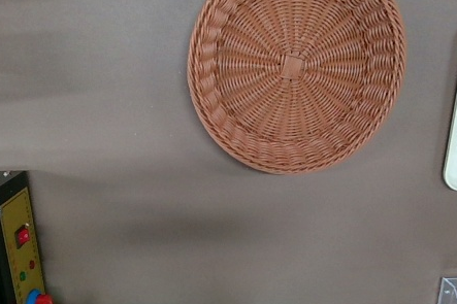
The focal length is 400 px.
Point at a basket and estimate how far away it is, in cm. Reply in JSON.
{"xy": [297, 48], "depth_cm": 56.5}
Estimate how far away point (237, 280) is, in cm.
69.5
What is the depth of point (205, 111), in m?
0.553
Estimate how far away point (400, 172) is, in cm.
64.8
